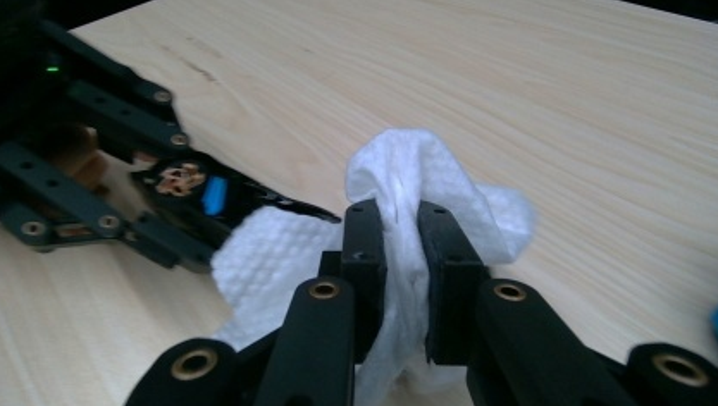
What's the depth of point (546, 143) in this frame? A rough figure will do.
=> 9 in
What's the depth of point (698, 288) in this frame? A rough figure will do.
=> 7 in
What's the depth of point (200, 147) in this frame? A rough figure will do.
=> 10 in
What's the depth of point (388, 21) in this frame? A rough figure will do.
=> 14 in
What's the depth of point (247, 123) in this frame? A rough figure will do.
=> 11 in
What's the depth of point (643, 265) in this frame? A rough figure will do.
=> 7 in
